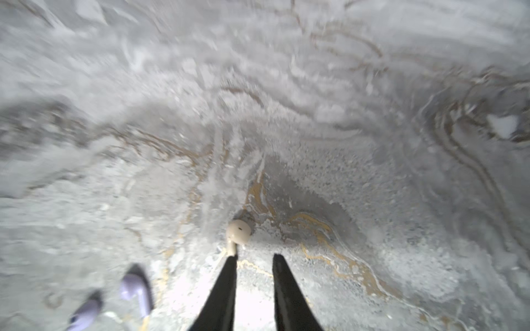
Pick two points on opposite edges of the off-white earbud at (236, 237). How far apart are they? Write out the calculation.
Physical size: about 1.7 cm
Edges: (226, 237), (249, 237)
Size in the image = 249 - 226 = 23 px
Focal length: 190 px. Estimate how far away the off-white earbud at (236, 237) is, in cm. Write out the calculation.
Distance from the camera = focal length * physical size / size in the image = 190 * 1.7 / 23 = 14.0 cm
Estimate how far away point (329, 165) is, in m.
0.145
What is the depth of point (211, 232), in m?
0.145
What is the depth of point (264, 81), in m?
0.154
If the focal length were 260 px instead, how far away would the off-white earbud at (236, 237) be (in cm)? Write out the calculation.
Distance from the camera = focal length * physical size / size in the image = 260 * 1.7 / 23 = 19.2 cm
